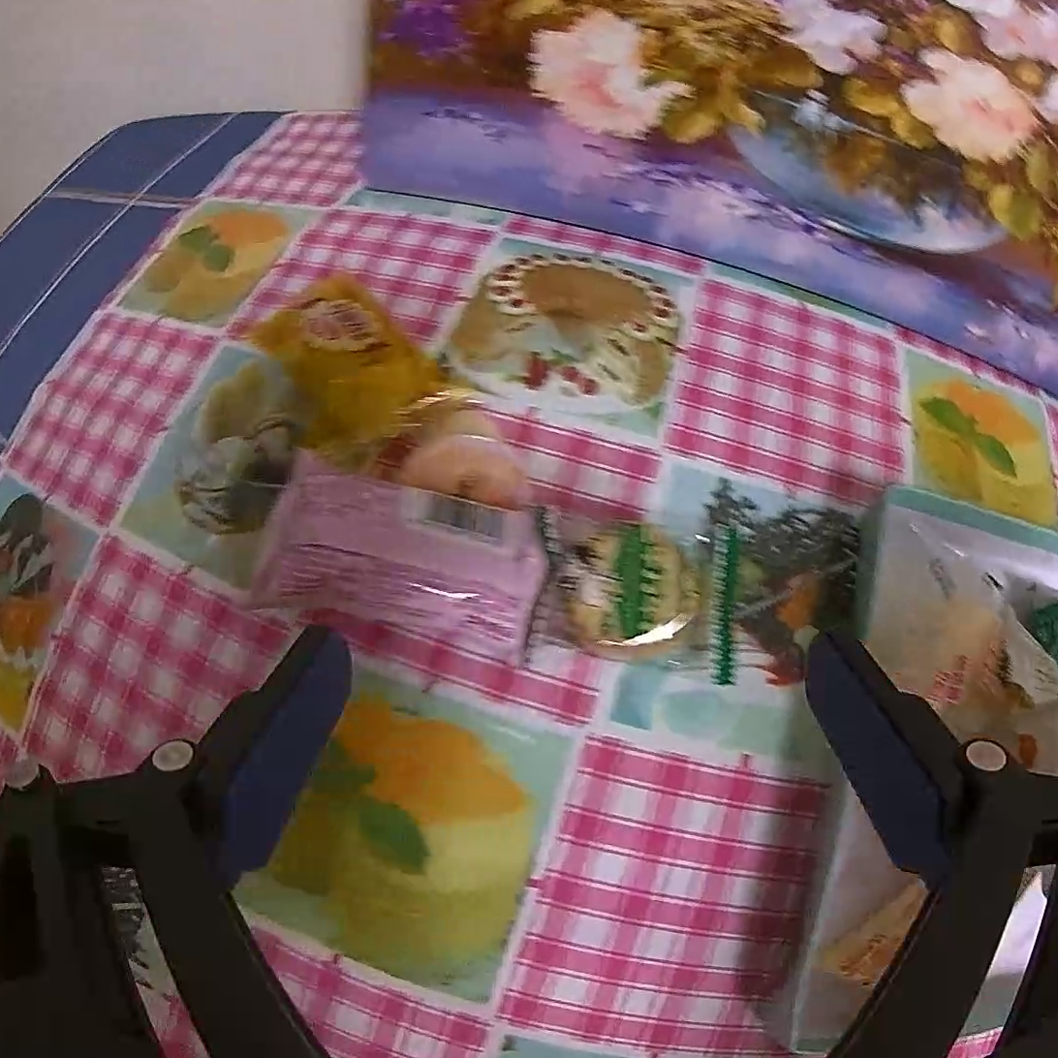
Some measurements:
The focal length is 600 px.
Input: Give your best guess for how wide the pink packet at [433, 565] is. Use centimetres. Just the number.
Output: 4.8
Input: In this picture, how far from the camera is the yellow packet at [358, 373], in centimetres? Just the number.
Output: 22.9
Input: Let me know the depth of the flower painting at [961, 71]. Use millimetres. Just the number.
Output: 209
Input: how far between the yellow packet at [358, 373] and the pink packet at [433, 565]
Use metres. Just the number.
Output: 0.089
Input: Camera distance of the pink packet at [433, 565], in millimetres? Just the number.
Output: 194
